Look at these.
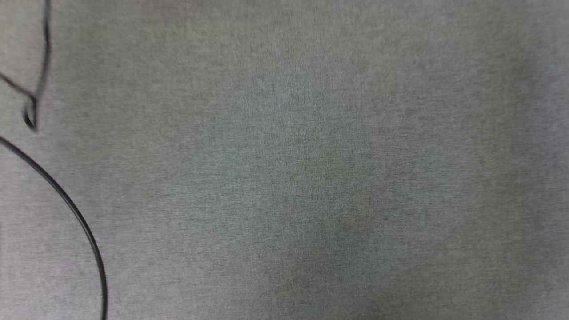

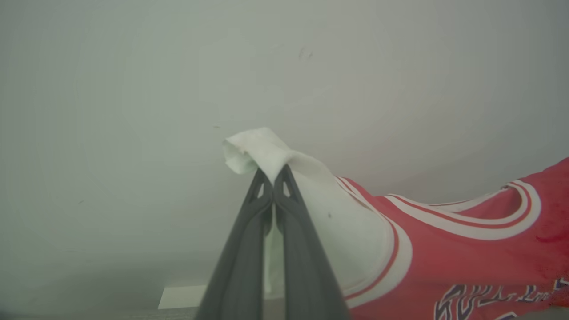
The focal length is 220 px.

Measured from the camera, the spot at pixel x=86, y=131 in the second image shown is 11.1 in away.
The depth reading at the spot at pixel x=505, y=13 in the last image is 9.4 in.
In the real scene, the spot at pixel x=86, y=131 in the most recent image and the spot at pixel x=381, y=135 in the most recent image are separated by 15.8 in, point to point.
